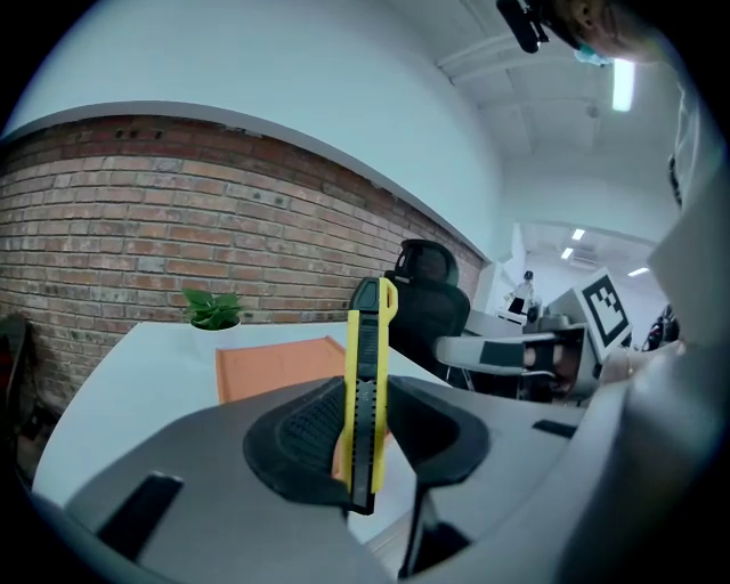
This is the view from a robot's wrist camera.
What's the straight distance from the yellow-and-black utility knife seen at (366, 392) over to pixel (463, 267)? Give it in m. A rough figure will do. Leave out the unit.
2.00
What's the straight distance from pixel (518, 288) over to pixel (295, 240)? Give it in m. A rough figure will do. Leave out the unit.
3.93
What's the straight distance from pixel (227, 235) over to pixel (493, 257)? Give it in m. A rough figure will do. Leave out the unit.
2.69
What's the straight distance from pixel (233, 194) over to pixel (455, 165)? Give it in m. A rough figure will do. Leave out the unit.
1.43
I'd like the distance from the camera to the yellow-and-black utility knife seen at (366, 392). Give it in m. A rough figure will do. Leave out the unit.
0.10
